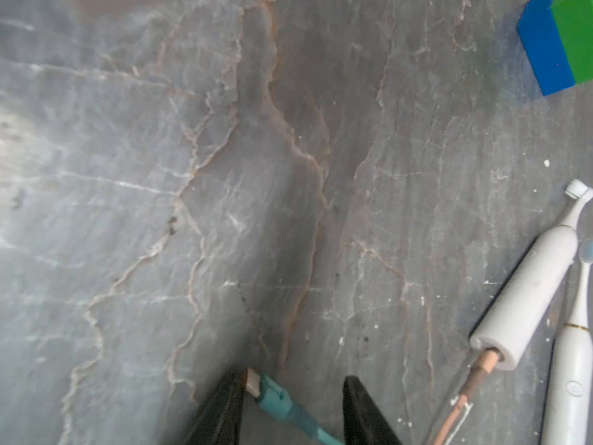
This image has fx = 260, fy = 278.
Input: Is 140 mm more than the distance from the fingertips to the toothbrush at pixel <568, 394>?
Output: no
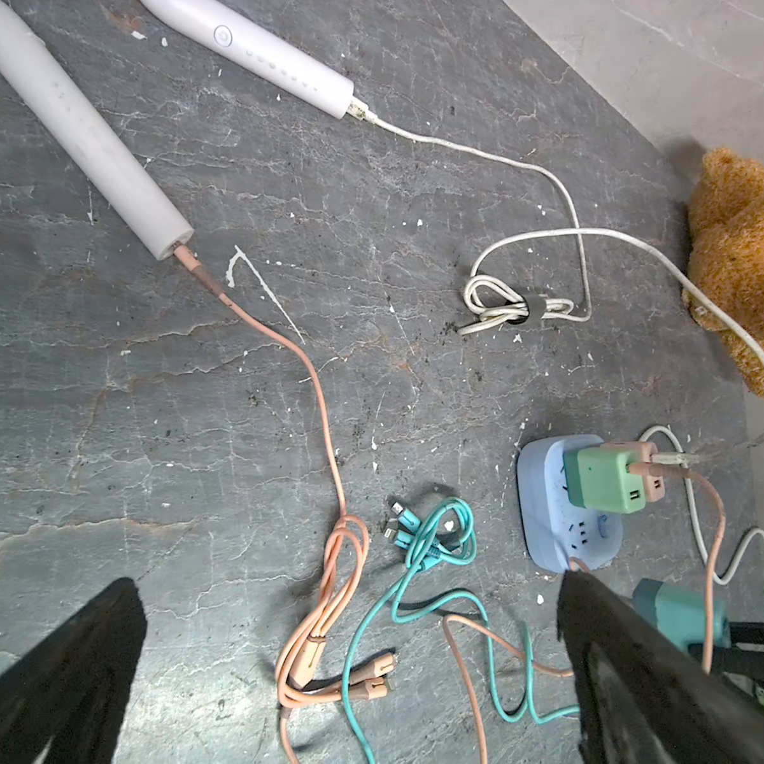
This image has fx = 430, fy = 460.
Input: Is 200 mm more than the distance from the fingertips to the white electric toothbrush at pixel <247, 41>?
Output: no
